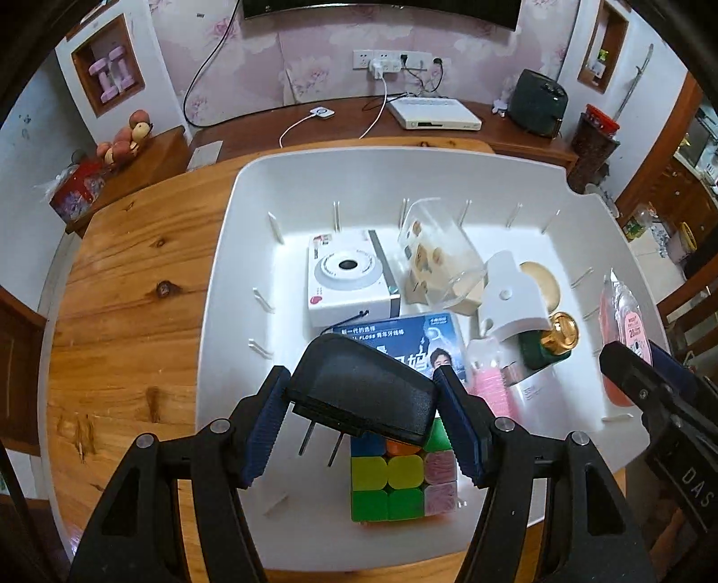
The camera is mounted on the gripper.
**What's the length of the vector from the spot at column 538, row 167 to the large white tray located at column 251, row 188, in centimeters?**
23.8 centimeters

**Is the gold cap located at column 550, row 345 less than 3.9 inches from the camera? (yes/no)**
No

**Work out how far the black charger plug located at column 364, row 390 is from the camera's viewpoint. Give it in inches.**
3.7 inches

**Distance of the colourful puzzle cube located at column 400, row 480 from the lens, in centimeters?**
11.3 centimeters

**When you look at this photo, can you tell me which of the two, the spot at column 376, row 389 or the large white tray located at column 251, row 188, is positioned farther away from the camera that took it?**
The large white tray located at column 251, row 188

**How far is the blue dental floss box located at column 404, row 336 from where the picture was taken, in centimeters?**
16.9 centimeters

